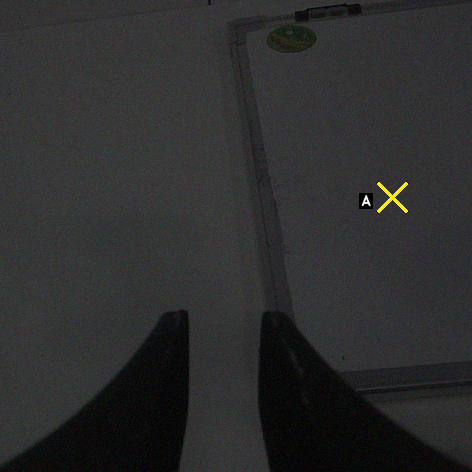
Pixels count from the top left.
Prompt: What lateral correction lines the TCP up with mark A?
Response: Right: 0.139 m

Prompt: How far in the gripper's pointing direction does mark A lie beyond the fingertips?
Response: Roughly 0.274 m

